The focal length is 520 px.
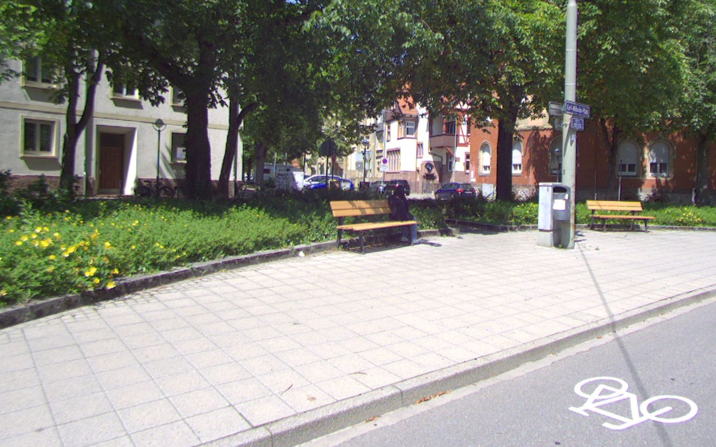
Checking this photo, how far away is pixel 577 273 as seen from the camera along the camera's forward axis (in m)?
7.89

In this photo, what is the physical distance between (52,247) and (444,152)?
54.4 meters

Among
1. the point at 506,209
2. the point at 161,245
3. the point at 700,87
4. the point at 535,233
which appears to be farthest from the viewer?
the point at 700,87

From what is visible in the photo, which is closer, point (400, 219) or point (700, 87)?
point (400, 219)

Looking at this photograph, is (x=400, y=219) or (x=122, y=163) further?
(x=122, y=163)

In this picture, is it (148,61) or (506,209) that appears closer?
(148,61)

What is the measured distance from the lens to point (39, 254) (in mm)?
5130

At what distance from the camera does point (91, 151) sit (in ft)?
81.9

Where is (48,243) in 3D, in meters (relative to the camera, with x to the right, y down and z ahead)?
(-3.03, 0.18, 5.15)

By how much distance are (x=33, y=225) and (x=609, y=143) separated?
33.0 metres

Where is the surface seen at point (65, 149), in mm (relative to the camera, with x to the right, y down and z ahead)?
(-11779, -2909, 20917)

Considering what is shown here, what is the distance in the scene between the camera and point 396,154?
6285 cm

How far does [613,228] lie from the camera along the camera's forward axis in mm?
14772

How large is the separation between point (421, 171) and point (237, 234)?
171 feet

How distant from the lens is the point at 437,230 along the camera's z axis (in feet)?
38.2

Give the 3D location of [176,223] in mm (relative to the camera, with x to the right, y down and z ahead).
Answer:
(-2657, -5, 7639)

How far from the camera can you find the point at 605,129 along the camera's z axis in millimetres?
31882

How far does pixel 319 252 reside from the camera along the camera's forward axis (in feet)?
27.7

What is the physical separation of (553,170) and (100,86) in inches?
1117

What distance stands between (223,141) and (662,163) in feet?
95.5

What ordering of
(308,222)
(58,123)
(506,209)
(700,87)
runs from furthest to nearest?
1. (58,123)
2. (700,87)
3. (506,209)
4. (308,222)

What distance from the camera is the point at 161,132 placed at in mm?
27180

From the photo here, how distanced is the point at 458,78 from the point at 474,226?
4.13 meters
